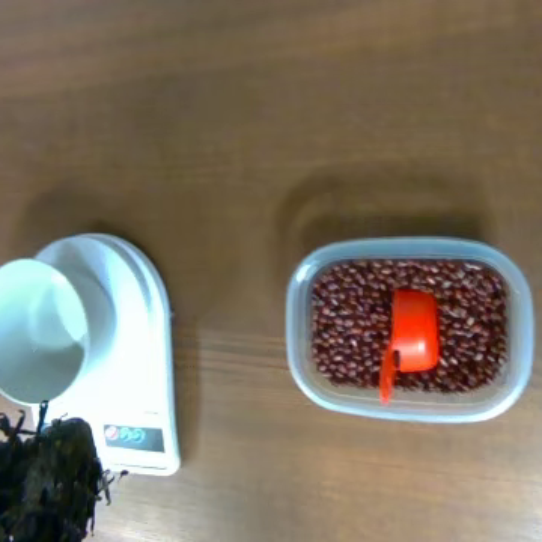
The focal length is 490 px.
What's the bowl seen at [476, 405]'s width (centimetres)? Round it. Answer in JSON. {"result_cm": 16}
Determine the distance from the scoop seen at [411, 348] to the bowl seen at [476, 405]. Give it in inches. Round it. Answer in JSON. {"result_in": 2}
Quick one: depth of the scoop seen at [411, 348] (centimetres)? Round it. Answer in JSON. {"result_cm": 33}
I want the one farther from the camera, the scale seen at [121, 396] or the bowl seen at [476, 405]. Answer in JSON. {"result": "scale"}
